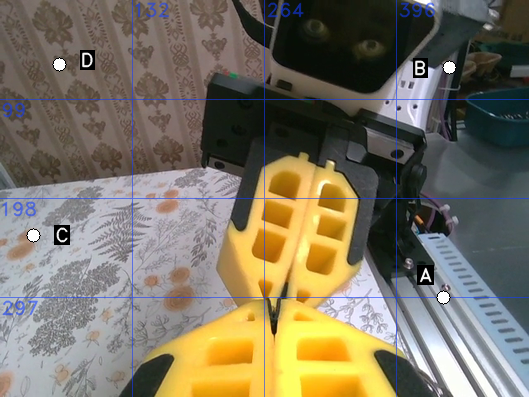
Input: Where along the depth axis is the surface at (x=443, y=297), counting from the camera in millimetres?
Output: 385 mm
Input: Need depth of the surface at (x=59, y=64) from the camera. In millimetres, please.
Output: 613 mm
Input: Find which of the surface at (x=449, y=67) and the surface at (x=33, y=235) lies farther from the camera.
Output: The surface at (x=449, y=67)
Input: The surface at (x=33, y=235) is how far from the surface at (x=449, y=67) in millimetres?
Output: 852 mm
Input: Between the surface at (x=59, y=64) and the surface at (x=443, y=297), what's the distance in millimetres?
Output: 753 mm
